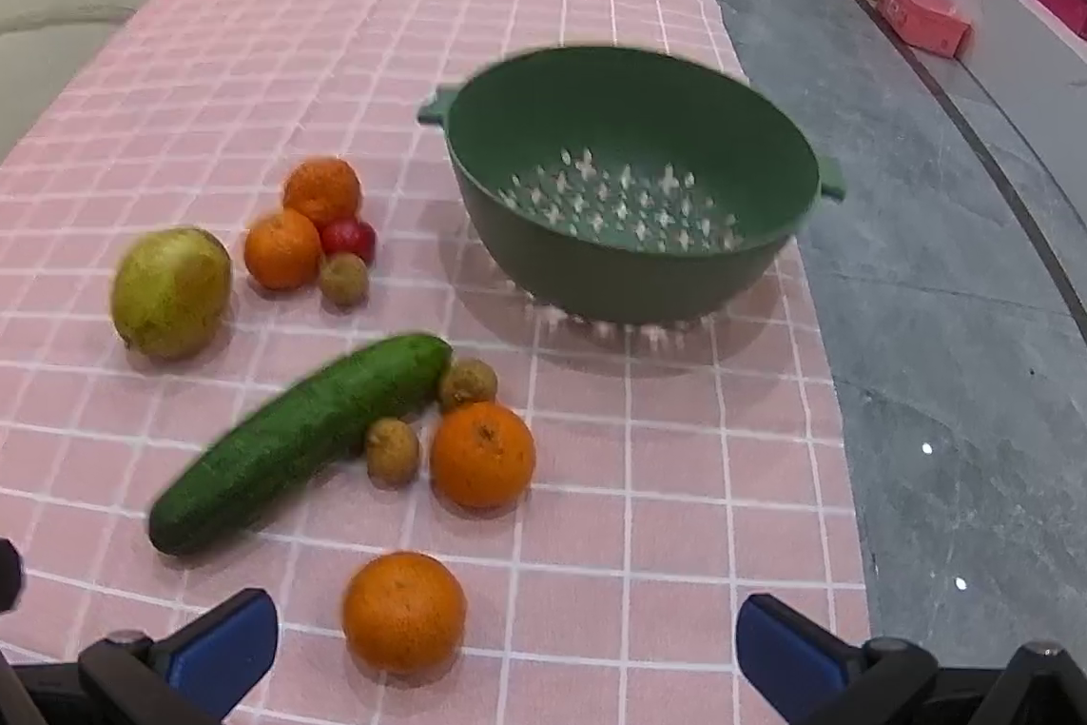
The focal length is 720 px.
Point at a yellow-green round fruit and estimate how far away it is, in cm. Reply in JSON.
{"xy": [173, 275], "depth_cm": 30.5}
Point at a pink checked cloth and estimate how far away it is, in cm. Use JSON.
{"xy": [690, 480], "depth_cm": 31.7}
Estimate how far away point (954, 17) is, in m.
1.457
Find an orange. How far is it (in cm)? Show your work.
Pixel: (405, 605)
Opposite edges: (342, 612), (465, 612)
Apparent span = 465 - 342 = 123 px
Actual span ≈ 4.1 cm
Distance from the camera = focal length × actual span / apparent span = 720 × 4.1 / 123 = 24.0 cm
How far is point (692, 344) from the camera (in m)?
0.362
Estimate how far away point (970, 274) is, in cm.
103.0
